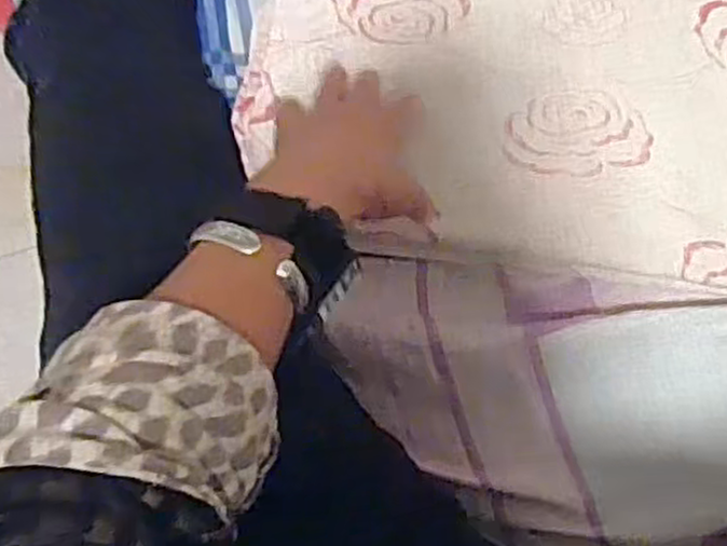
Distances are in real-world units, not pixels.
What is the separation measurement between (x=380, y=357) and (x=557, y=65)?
0.767ft

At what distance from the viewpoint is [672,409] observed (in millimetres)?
483

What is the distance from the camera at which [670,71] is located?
1.670 ft

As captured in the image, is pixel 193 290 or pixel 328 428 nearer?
pixel 193 290

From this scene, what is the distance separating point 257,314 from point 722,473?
1.058ft

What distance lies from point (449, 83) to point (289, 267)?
23.3cm

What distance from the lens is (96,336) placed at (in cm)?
30.6

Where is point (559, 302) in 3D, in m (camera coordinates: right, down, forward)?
(0.134, 0.020, 0.521)

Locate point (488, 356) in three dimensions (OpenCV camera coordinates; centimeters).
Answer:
(8.0, 5.3, 49.3)

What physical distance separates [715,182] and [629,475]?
19.9cm

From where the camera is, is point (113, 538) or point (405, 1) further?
point (405, 1)

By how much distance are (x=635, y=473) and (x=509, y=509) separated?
8.5 cm

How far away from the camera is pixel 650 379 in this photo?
48.7cm

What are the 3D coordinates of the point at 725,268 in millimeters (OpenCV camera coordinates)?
(229, -3, 469)

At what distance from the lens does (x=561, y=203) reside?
50.2 centimetres

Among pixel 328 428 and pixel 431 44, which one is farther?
pixel 431 44

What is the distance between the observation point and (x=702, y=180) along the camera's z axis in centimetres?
48.7

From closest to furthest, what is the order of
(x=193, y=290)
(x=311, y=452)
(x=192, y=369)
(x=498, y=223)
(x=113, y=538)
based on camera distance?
(x=113, y=538) < (x=192, y=369) < (x=193, y=290) < (x=311, y=452) < (x=498, y=223)

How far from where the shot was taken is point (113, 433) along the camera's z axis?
0.910 feet

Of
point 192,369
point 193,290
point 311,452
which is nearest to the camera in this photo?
point 192,369

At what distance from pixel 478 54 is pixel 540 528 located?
319 mm

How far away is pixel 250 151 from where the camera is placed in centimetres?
53.1

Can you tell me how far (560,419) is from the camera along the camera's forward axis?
499 mm
